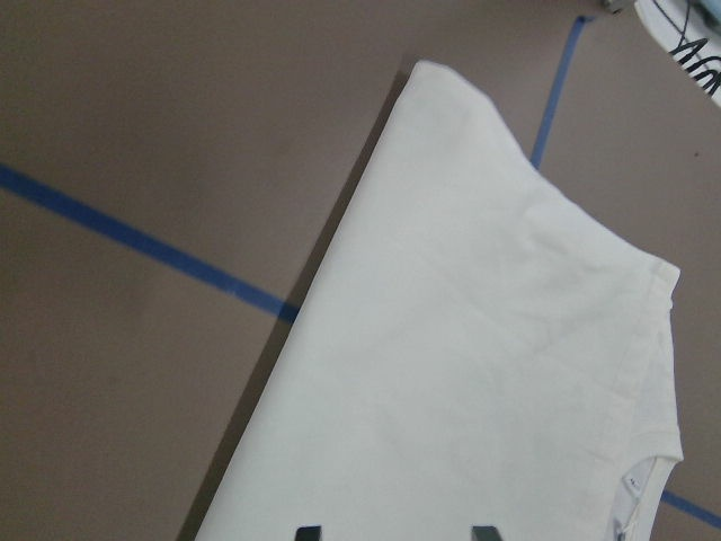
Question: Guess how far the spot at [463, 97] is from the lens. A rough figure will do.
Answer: 15in

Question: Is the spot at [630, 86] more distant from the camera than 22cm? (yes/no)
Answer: Yes

